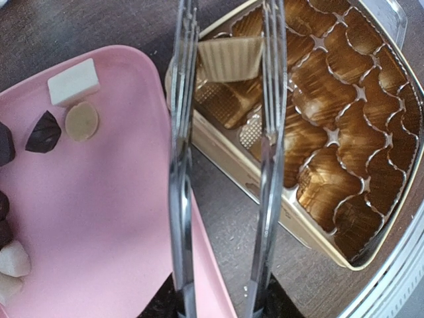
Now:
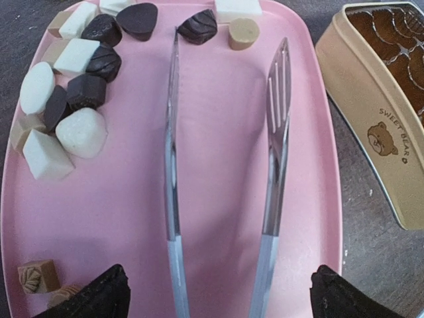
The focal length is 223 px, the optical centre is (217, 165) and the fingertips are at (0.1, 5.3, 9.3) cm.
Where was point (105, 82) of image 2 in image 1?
[3, 221]
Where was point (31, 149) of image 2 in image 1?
out of view
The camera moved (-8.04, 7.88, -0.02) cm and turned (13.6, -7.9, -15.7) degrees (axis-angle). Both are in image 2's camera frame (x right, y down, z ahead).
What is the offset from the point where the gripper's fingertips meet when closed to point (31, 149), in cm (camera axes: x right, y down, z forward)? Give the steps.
Match in image 1: out of view, so can't triangulate
Estimated depth ≈ 9.6 cm
Right of the camera ≈ -10.6 cm
Down from the camera ≈ -0.9 cm
Offset = (right, down, depth) - fingertips = (-10.6, -0.9, 9.6) - (0.1, 5.3, 9.3) = (-10.7, -6.2, 0.3) cm
Between the fingers? no
